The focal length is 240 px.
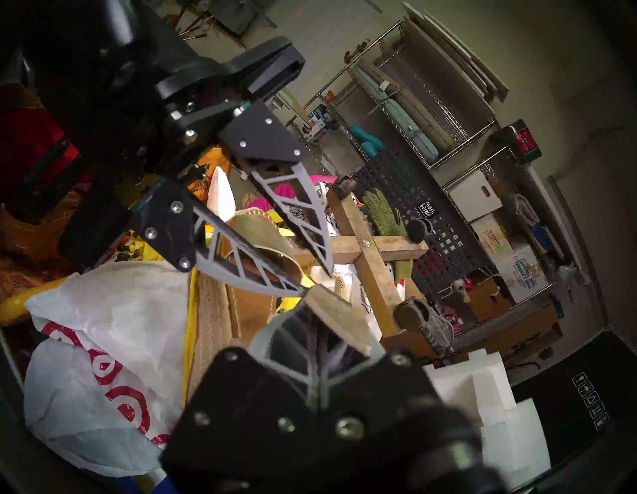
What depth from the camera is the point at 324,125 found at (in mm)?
2330

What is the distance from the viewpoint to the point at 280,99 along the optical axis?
1.863 meters

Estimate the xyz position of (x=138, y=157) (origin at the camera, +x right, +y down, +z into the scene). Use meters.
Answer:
(-0.071, -0.034, 0.089)

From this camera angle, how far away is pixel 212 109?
90 millimetres

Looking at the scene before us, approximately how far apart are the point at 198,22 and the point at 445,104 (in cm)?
264.2

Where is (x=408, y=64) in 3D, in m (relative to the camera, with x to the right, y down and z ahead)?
(0.889, -1.668, 2.064)

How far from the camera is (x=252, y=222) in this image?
0.272 m

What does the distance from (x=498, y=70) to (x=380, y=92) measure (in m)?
1.172

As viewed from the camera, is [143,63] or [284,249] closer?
[143,63]

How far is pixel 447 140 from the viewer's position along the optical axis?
6.274 ft

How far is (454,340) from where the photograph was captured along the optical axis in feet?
7.414

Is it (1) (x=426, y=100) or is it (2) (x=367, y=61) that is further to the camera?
(2) (x=367, y=61)

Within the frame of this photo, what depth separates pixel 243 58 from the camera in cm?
9.8

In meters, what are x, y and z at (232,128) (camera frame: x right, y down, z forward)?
(-0.036, -0.048, 0.100)

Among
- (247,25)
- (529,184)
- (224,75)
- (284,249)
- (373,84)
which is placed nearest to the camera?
(224,75)

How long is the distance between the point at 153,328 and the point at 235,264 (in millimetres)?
133

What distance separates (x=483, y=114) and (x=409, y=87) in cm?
69.7

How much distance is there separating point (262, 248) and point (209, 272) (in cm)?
13.8

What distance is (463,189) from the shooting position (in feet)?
6.025

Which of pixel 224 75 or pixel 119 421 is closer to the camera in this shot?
pixel 224 75

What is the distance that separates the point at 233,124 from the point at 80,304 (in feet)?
0.539

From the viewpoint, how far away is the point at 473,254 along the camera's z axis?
0.689 m

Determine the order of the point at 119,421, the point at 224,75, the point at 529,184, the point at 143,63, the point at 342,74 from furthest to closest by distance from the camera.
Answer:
1. the point at 342,74
2. the point at 529,184
3. the point at 119,421
4. the point at 224,75
5. the point at 143,63
